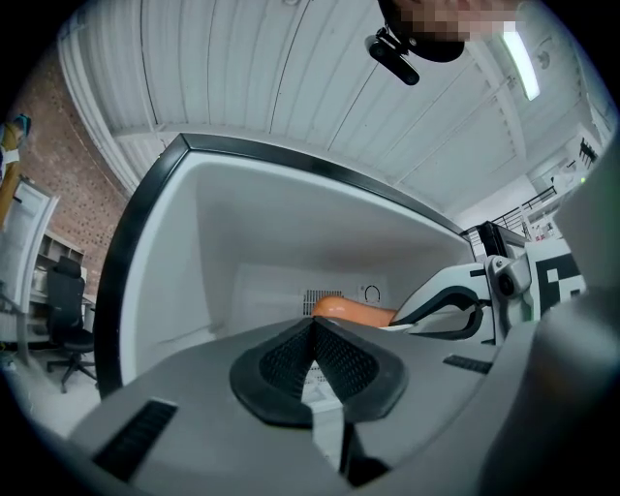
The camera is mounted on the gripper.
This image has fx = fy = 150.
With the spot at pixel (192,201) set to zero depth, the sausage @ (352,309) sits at 0.065 m.
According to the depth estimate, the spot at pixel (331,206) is 0.111 m from the camera.
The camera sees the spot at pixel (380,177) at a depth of 1.857 m.
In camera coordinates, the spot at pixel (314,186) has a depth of 0.094 m.
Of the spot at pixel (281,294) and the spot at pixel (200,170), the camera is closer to the spot at pixel (200,170).
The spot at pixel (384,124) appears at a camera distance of 1.240 m.
